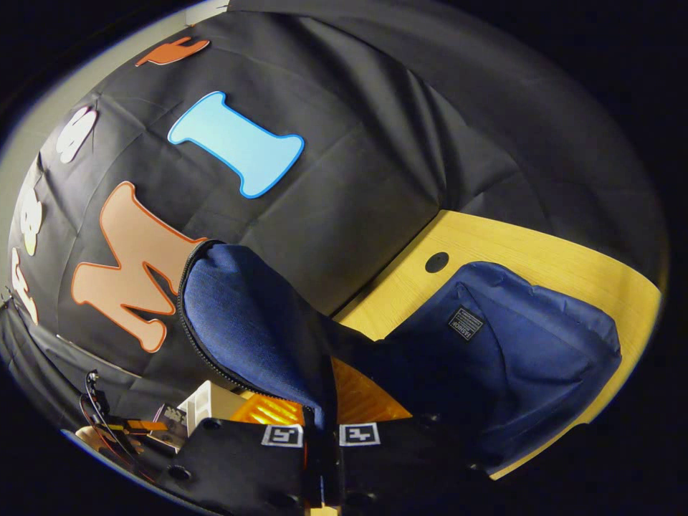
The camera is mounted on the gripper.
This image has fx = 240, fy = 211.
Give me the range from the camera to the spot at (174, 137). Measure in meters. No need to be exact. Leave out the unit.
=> 0.32
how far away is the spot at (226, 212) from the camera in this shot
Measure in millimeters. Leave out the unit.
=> 397
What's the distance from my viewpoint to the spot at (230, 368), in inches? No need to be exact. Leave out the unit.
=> 3
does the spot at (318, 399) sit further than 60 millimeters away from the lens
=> Yes
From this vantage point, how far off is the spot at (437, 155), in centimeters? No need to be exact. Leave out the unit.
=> 47
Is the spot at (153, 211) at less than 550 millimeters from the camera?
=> Yes
